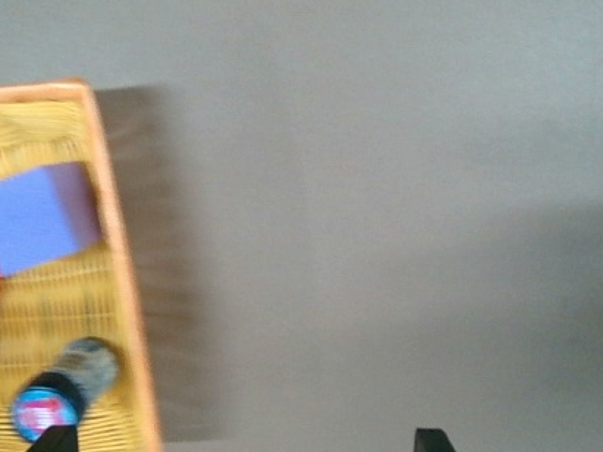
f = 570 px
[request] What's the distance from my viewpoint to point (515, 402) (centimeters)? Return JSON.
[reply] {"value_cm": 45.2}
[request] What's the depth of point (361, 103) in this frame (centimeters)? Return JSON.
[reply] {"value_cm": 41.6}
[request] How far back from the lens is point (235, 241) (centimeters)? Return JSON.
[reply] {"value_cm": 43.7}
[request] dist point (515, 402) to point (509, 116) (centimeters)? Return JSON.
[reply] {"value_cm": 22.3}
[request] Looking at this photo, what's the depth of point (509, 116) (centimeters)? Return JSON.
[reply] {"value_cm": 41.4}
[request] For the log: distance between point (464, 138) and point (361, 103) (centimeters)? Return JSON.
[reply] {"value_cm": 7.9}
